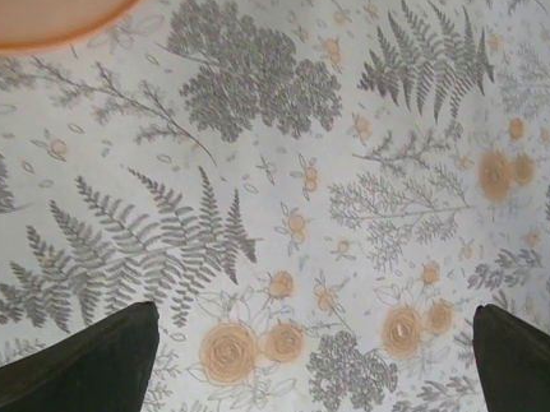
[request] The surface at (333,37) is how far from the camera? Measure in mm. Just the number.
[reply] 407
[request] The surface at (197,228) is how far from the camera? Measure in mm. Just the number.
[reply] 349
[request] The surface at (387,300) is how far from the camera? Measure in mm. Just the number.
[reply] 417
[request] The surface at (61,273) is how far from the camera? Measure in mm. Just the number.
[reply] 310
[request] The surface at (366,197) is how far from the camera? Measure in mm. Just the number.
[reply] 413
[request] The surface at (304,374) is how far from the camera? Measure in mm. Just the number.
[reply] 378
